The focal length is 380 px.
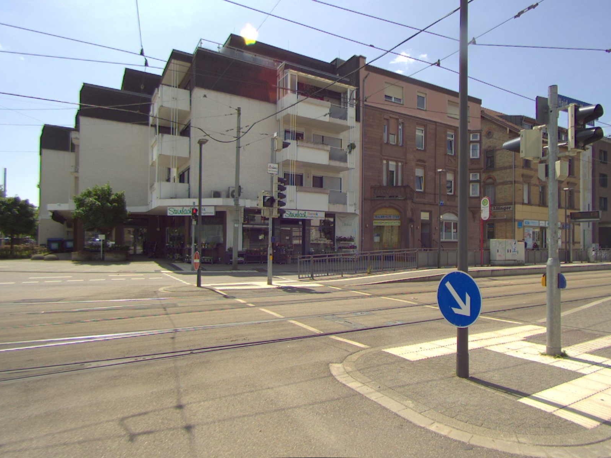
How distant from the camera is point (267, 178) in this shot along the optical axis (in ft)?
80.8

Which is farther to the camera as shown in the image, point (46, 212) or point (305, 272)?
point (46, 212)

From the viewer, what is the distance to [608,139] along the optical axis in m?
48.5

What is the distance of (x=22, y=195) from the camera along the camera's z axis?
27.8m

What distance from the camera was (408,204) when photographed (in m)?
28.3

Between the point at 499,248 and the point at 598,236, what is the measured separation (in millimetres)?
49658

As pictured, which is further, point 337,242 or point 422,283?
point 337,242

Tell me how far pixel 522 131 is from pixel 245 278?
1071 centimetres

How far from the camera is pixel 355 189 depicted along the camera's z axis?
2810 cm

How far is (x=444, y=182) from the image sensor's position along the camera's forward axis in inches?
1287

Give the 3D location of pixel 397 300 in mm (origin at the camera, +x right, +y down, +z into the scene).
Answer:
(2264, 1704, 9158)

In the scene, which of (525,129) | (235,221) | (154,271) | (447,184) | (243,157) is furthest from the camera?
(447,184)

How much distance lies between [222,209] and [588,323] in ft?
64.9

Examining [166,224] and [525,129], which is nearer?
[525,129]

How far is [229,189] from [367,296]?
49.6ft

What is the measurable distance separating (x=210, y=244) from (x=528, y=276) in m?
16.9

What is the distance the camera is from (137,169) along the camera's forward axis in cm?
3007

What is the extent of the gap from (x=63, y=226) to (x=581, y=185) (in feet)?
195

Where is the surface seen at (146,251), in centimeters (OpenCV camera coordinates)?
(-1198, 165, 2867)

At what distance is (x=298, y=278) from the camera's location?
13.8 metres

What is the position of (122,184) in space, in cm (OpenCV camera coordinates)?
(-1415, -333, 2958)

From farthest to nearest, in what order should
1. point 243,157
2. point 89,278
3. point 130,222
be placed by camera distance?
1. point 130,222
2. point 243,157
3. point 89,278

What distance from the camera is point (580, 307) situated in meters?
7.69
